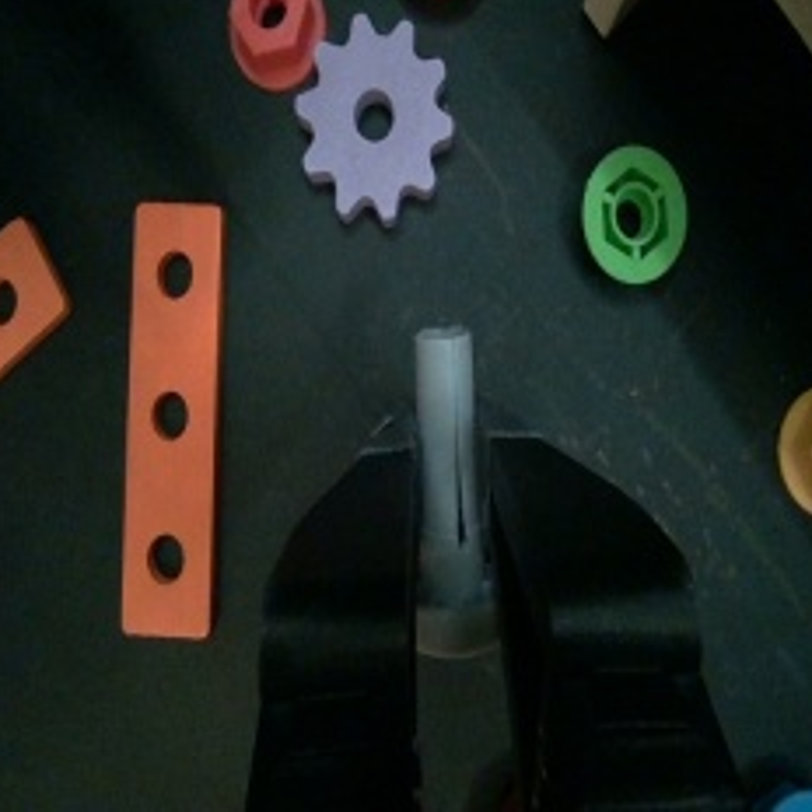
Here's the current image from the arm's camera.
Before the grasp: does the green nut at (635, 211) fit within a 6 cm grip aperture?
yes
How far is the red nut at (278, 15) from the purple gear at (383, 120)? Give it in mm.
51
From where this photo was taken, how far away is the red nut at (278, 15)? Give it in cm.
20.7
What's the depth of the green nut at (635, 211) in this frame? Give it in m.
0.194
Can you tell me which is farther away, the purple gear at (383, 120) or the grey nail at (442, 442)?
purple gear
